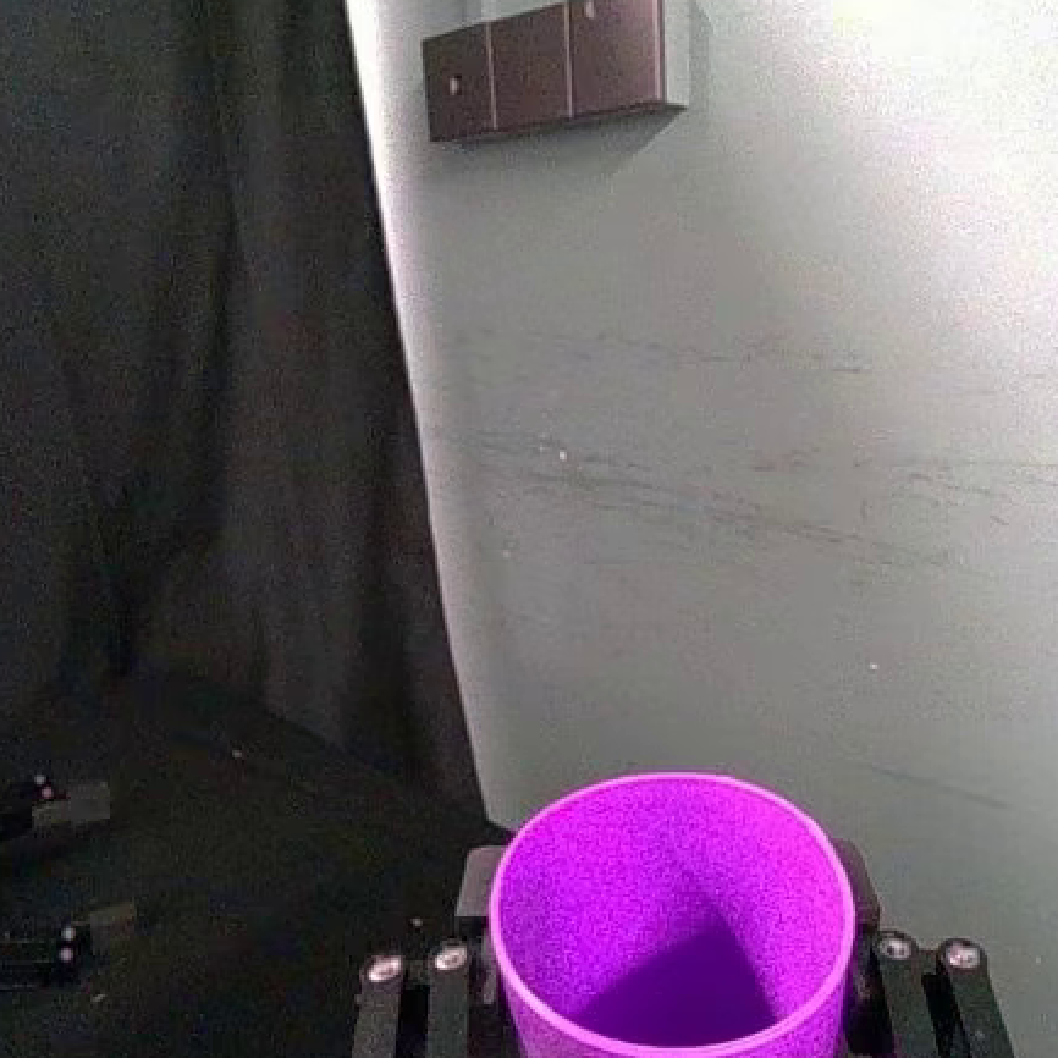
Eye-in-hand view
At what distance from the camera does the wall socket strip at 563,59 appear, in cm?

Roughly 77.4 cm.

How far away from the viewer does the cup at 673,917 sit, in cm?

15.7 cm from the camera.

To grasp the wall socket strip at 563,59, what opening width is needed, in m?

Around 0.092 m across.

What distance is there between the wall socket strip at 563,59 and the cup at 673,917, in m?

Estimated: 0.760 m.

